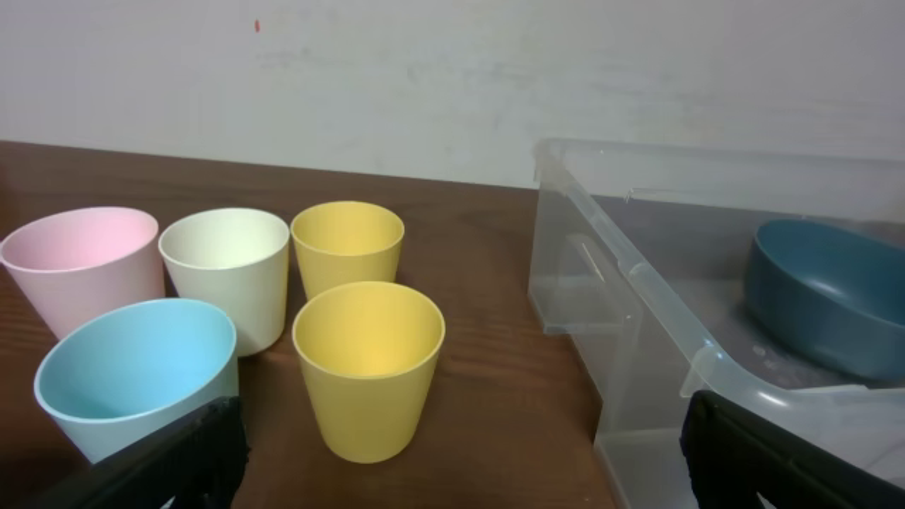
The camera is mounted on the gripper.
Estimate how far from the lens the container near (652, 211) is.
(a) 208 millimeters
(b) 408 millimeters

b

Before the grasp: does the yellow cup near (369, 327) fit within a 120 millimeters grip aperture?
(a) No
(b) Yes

b

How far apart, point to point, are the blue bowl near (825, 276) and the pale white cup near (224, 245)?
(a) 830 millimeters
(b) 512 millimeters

b

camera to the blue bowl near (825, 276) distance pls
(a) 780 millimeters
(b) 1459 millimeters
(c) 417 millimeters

c

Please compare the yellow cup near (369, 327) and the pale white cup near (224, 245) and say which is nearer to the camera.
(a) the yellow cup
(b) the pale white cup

a

